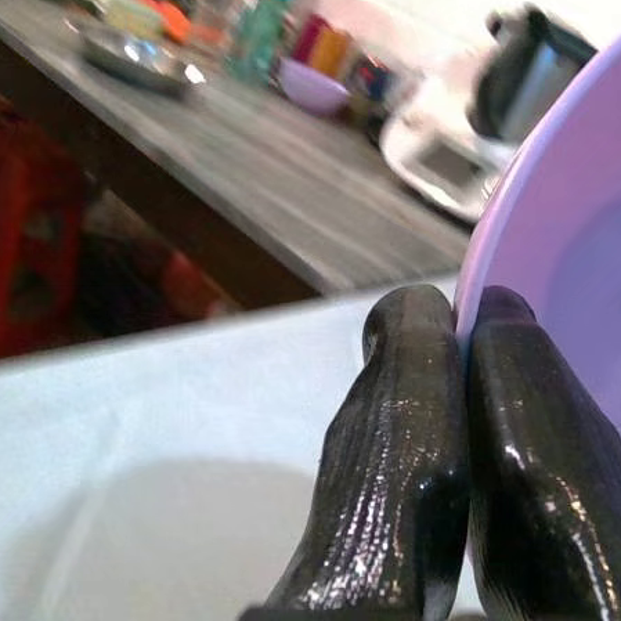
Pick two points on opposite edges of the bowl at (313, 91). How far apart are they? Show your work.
True size: about 12.5 cm
Endpoints: (279, 73), (340, 106)
Size in pixels = sqrt((340 - 279)^2 + (106 - 73)^2) = 69 px
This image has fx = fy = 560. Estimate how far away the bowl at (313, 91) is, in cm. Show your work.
Depth = focal length * true size / size in pixels = 560 * 12.5 / 69 = 101.4 cm
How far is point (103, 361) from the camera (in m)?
0.241
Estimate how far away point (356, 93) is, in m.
1.090
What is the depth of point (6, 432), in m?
0.190
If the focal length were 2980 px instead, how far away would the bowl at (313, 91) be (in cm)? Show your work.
Depth = focal length * true size / size in pixels = 2980 * 12.5 / 69 = 539.9 cm
